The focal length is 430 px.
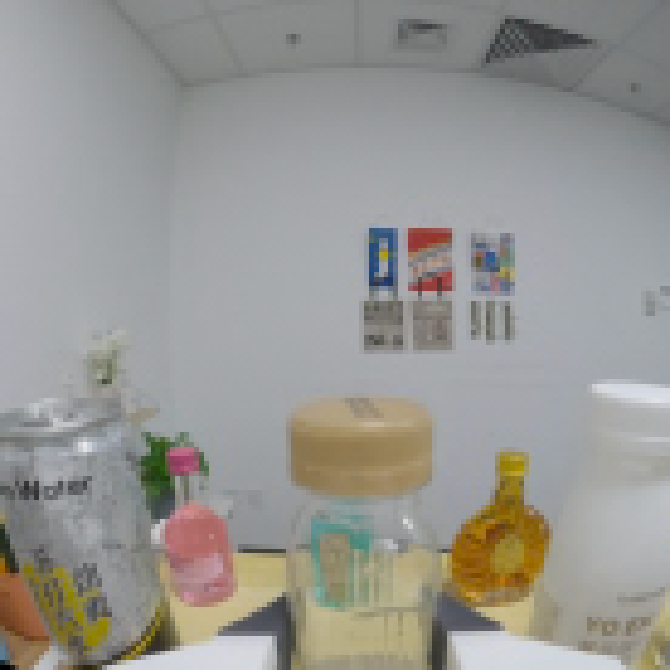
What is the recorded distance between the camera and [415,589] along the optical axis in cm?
8.3

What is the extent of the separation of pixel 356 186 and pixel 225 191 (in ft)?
2.059

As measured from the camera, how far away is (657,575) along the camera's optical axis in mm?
85

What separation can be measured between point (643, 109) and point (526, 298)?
60.72 inches

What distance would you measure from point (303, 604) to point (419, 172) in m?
2.033

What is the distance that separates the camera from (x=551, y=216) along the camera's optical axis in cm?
185.5

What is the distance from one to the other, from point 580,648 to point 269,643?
102 mm

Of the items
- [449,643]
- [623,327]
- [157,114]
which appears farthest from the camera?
[623,327]

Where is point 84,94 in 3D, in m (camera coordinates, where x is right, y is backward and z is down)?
(-0.878, -1.106, -0.890)

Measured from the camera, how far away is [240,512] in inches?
78.87

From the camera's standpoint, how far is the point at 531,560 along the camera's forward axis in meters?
0.203

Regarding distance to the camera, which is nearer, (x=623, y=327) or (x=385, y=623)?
(x=385, y=623)

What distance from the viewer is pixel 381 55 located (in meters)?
1.775

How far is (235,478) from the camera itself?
78.64 inches

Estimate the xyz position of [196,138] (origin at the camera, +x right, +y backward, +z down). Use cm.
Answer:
(-71.1, -194.9, -103.8)

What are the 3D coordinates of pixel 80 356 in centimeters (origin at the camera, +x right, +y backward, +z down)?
(-85.7, -124.5, 4.7)

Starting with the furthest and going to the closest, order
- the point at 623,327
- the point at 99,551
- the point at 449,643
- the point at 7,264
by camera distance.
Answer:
the point at 623,327
the point at 7,264
the point at 99,551
the point at 449,643

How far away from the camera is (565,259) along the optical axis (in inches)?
73.13

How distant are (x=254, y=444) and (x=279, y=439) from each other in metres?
0.125

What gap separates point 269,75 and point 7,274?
167.0 cm

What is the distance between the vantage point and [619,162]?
1.815 metres

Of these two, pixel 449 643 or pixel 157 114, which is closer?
pixel 449 643
